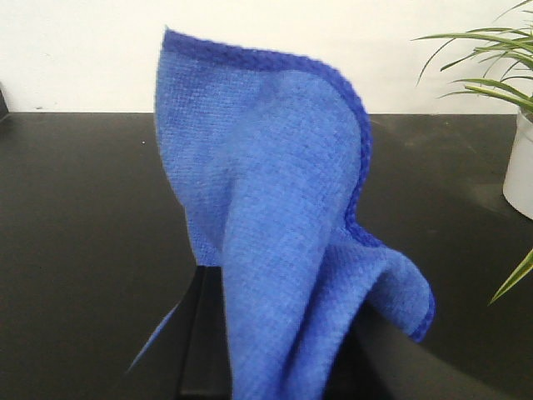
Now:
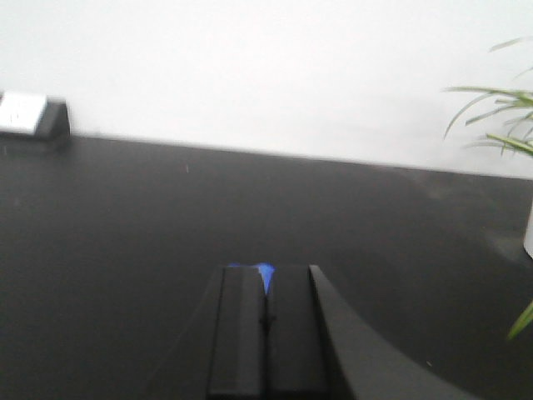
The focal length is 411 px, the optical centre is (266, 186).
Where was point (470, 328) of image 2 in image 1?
[456, 292]
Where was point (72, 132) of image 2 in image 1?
[11, 116]
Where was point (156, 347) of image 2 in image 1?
[123, 362]
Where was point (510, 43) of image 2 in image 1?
out of view
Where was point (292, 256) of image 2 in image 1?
hidden
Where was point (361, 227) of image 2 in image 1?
hidden
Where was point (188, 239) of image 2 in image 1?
[151, 228]
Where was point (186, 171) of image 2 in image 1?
[144, 147]
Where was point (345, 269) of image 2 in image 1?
hidden
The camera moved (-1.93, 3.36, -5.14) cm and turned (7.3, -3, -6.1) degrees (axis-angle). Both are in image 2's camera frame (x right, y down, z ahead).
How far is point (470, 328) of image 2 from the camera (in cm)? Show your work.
Same point in image 1: (456, 292)
Lens distortion: small
Without the rotation = (456, 292) rotated by (-7.3, 3, 6.1) degrees = (476, 376)
Disparity in y = 376 - 328 = 48 px
Pixels from centre = 376 - 186 = 190 px
Depth = (focal length × move down - pixels from centre × move ahead) / disparity = (411 × 3.36 - 190 × (-5.14)) / 48 = (1380.96 - (-976.6)) / 48 = 2357.56 / 48 = 49.1 cm
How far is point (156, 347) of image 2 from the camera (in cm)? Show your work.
Same point in image 1: (123, 362)
Lens distortion: small
Without the rotation = (123, 362) rotated by (-7.3, 3, 6.1) degrees = (117, 407)
Disparity in y = 407 - 347 = 60 px
Pixels from centre = 407 - 186 = 221 px
Depth = (focal length × move down - pixels from centre × move ahead) / disparity = (411 × 3.36 - 221 × (-5.14)) / 60 = (1380.96 - (-1135.94)) / 60 = 2516.9 / 60 = 41.9 cm
